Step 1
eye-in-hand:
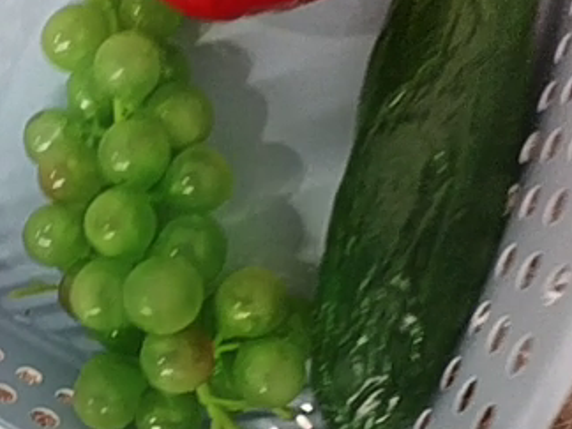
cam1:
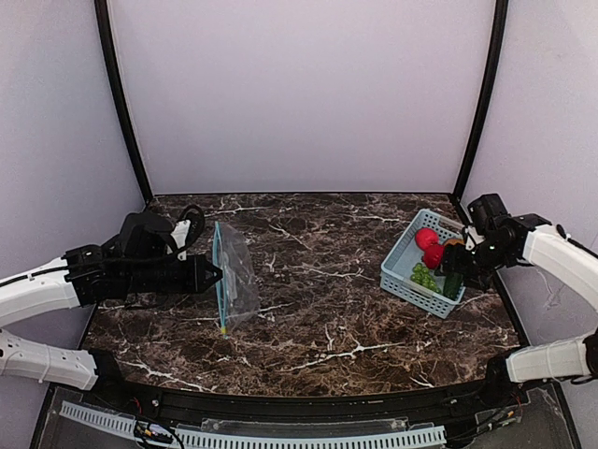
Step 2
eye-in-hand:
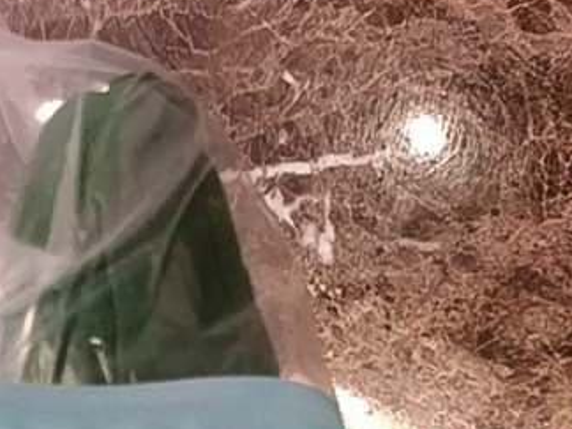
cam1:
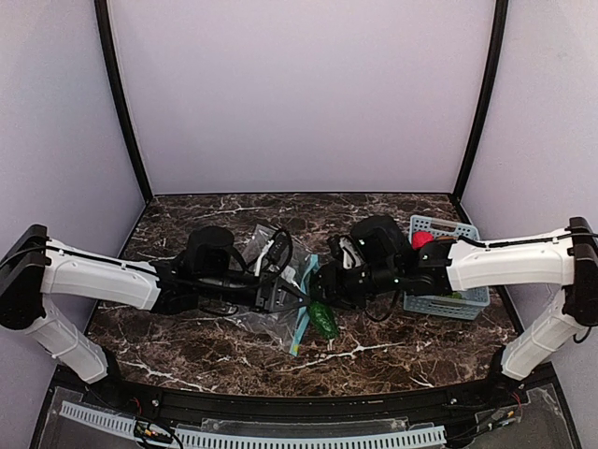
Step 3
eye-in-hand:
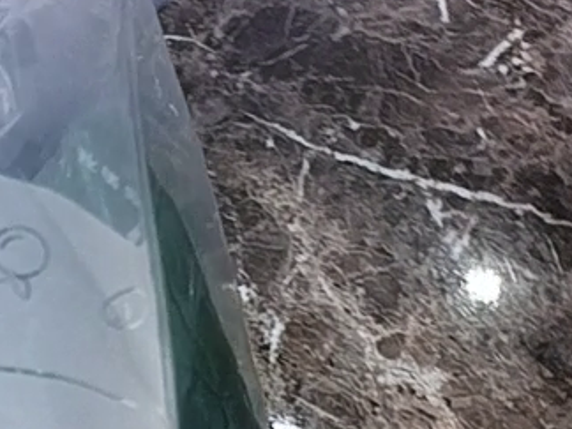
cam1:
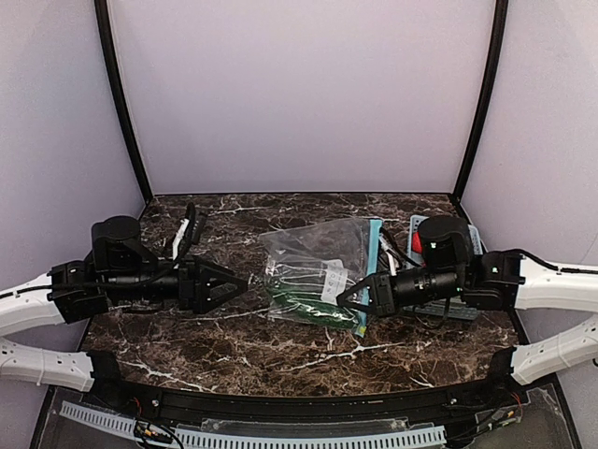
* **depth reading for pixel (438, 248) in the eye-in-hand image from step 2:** 8.4 inches
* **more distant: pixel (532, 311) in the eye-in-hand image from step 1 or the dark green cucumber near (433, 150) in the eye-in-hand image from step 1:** the dark green cucumber near (433, 150) in the eye-in-hand image from step 1
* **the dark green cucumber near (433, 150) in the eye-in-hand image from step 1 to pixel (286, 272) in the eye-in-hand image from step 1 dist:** 2.5 inches
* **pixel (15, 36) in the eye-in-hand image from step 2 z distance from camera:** 16.6 inches
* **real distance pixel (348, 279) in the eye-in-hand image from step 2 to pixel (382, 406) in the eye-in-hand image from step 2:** 2.0 inches
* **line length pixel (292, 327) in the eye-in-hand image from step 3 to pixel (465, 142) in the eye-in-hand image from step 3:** 6.1 inches
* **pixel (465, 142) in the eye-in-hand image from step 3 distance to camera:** 14.0 inches
